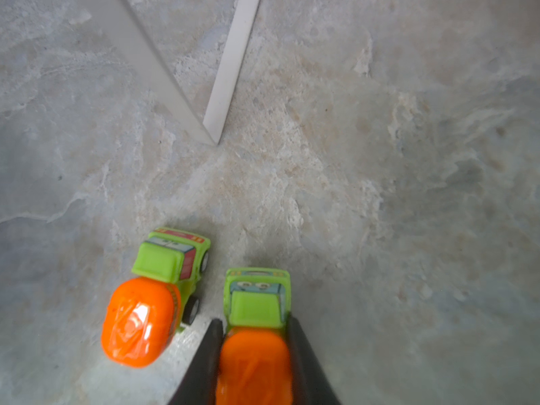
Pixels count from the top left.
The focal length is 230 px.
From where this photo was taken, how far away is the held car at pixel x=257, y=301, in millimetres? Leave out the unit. 84
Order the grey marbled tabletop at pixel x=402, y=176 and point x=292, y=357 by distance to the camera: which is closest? point x=292, y=357
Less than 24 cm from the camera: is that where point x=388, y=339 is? yes
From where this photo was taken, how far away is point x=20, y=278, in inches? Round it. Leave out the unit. 5
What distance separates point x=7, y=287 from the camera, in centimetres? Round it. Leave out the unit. 12
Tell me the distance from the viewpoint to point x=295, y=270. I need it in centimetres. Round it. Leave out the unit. 12
